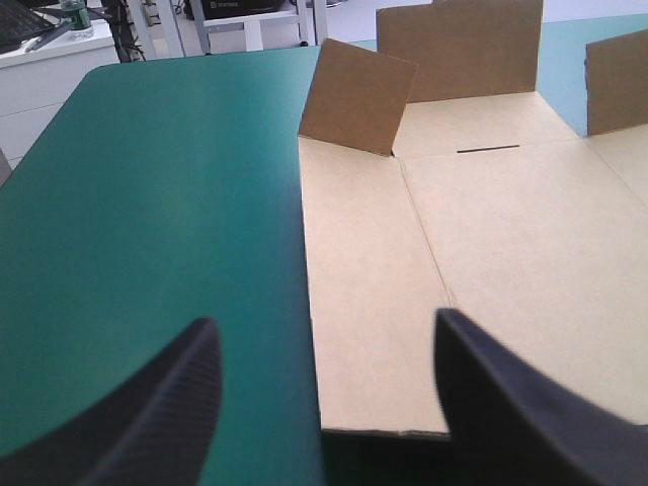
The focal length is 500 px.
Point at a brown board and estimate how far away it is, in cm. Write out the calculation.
Pixel: (618, 61)
Opposite edges: (617, 37), (617, 129)
Apparent size = 129 - 37 = 92 px
True size: about 8.6 cm
Depth = focal length * true size / apparent size = 500 * 8.6 / 92 = 46.7 cm
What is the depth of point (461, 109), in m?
0.551
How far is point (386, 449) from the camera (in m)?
0.267
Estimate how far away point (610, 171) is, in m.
0.444
